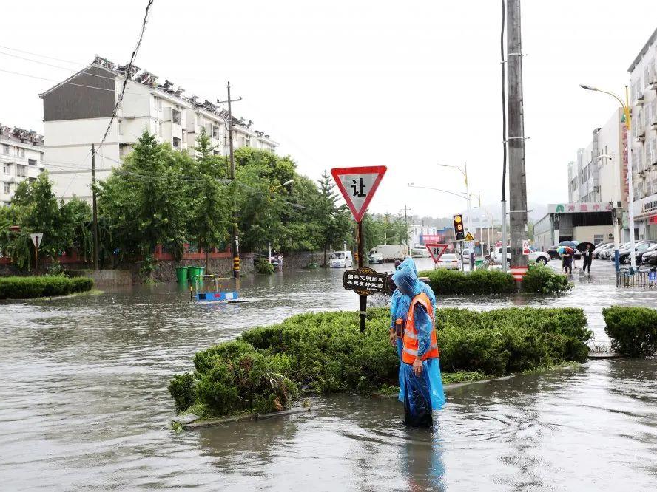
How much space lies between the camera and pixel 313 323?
999 cm

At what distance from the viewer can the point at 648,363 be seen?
9.86 metres

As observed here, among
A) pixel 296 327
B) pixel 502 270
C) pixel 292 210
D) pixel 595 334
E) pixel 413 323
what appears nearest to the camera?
pixel 413 323

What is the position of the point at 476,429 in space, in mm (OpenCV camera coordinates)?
(1323, 1640, 6613)

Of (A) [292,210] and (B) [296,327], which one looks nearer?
(B) [296,327]

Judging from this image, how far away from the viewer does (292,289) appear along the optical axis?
108 feet

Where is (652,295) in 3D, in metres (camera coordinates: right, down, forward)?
(9.80, 1.49, 22.48)

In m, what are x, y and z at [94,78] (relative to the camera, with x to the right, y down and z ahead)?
(-20.72, -14.83, 65.03)

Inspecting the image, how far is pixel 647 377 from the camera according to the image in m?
8.94

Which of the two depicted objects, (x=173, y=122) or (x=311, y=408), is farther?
(x=173, y=122)

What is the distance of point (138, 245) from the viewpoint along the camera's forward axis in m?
41.3

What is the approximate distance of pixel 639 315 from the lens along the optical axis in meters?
10.2

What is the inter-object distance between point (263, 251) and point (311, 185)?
529 inches

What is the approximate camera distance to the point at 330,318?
10408 millimetres

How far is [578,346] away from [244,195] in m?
46.5

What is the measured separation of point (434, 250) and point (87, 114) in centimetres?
4820

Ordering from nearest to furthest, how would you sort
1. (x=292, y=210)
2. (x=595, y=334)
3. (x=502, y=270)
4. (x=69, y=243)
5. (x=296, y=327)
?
(x=296, y=327)
(x=595, y=334)
(x=502, y=270)
(x=69, y=243)
(x=292, y=210)

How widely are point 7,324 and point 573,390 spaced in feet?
48.6

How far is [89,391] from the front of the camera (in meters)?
9.01

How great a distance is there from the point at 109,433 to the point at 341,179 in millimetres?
3985

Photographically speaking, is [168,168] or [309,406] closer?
[309,406]

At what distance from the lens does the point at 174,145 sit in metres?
72.7

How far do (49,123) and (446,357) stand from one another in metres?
64.9
